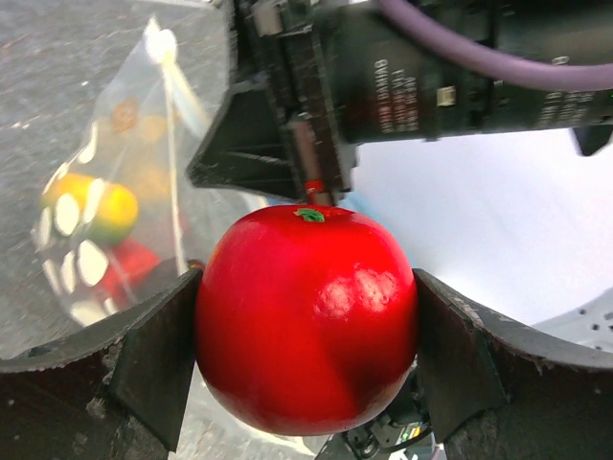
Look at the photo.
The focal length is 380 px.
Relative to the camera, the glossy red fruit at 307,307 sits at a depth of 100 millimeters.
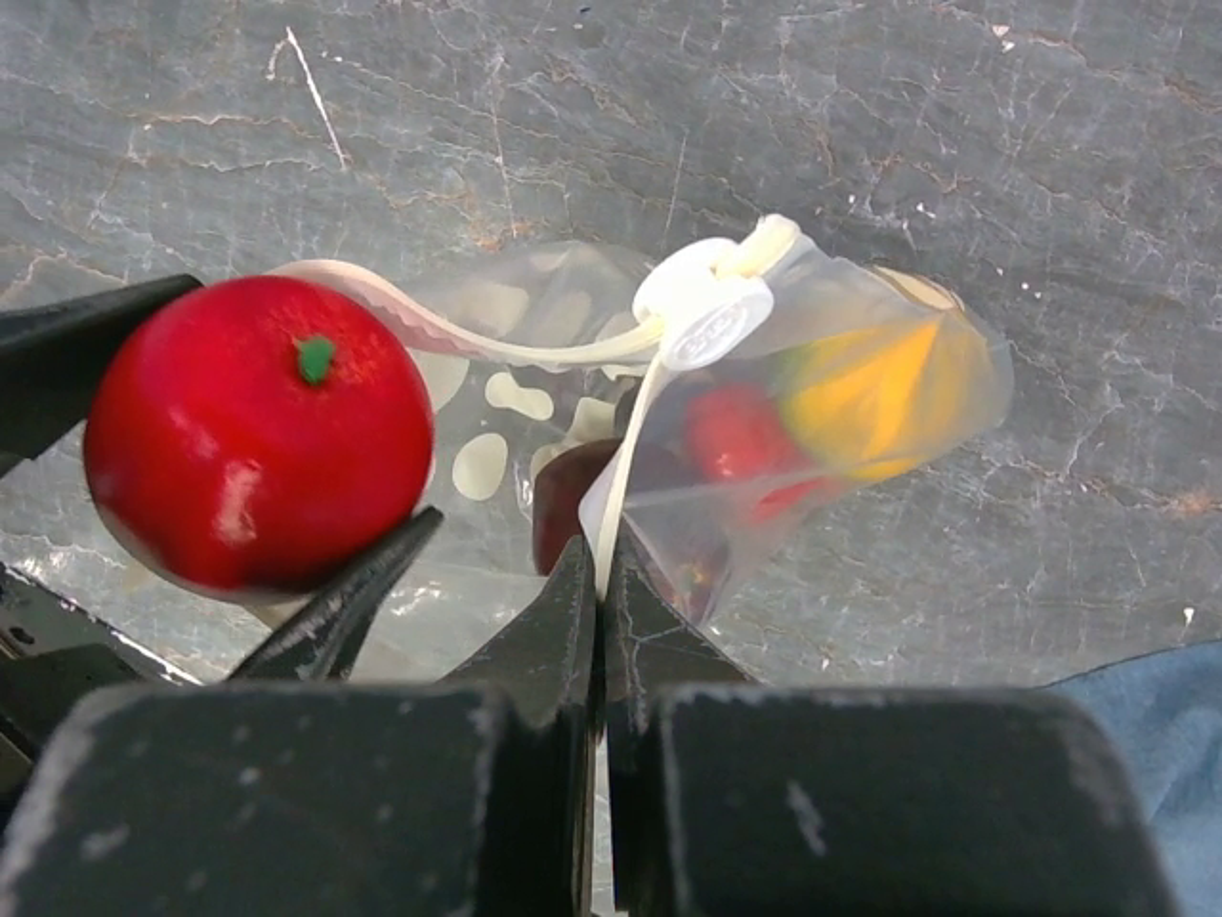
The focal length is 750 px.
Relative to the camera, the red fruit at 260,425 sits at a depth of 154 millimeters.
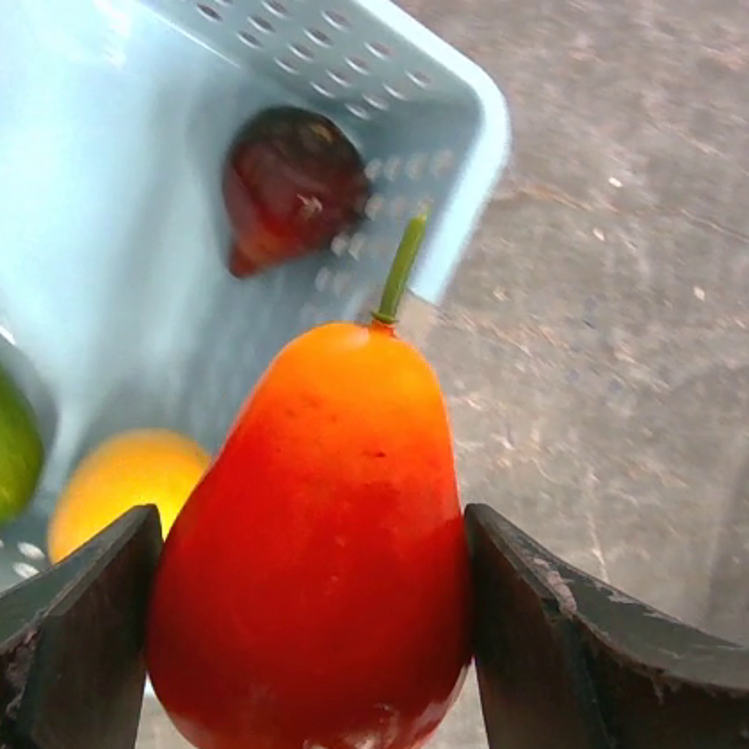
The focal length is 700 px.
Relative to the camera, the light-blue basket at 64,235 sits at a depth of 244 millimeters.
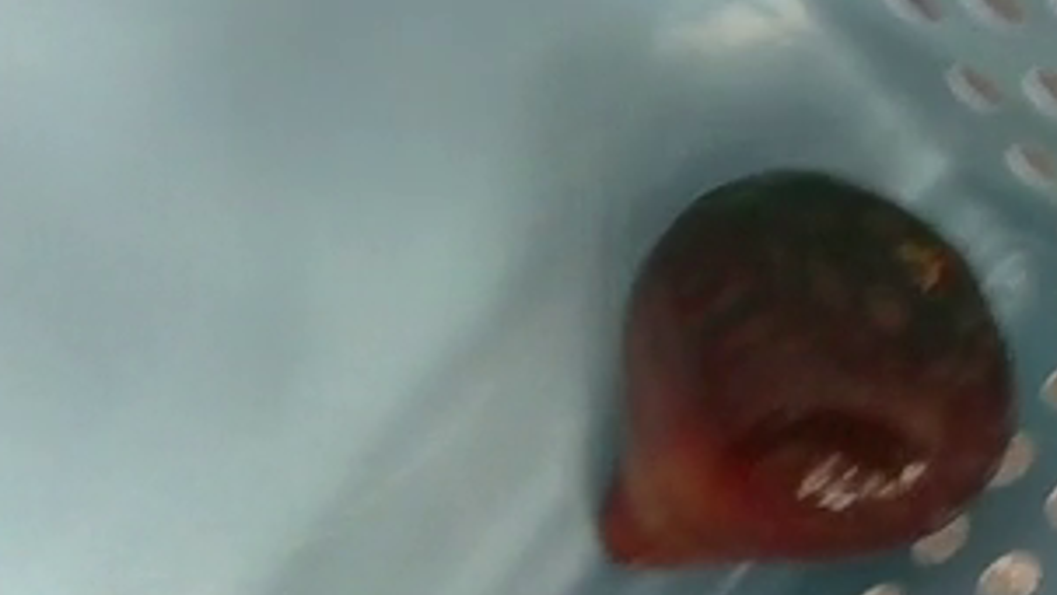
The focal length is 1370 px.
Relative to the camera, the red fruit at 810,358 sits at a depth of 162 millimeters.
